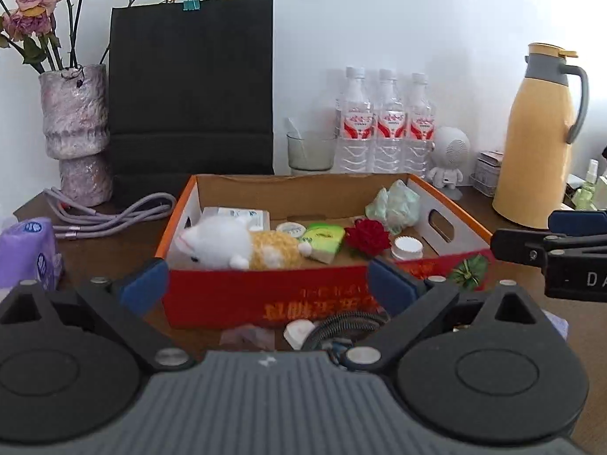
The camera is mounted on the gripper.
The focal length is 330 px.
For the purple tissue pack to have a smaller x coordinate than the white plush toy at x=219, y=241, which way must the x-axis increase across the image: right or left?
=> right
To close the gap between the white plush toy and the purple tissue pack by moving only the white plush toy, which way should the arm slide it in the image, right or left?
=> left
One statement says the black paper bag at x=190, y=77 is right of the image centre; another says it is left. Which should be accepted, the second or the first?
=> the second
